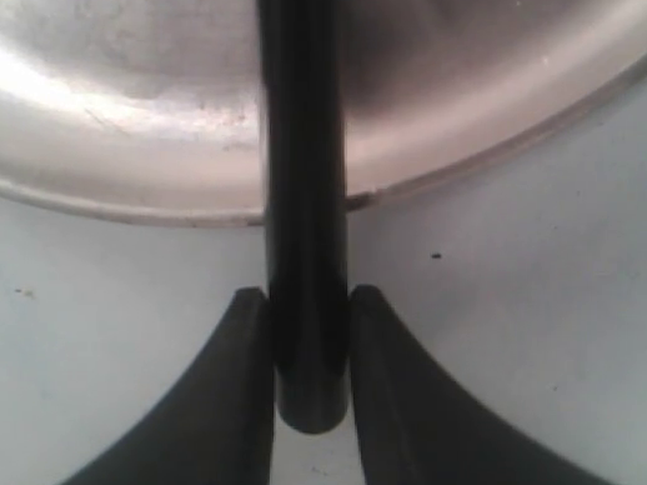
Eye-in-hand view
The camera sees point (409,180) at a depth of 12.9 cm.
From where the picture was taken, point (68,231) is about 15.0 cm away.
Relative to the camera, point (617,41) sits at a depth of 12.1 cm.
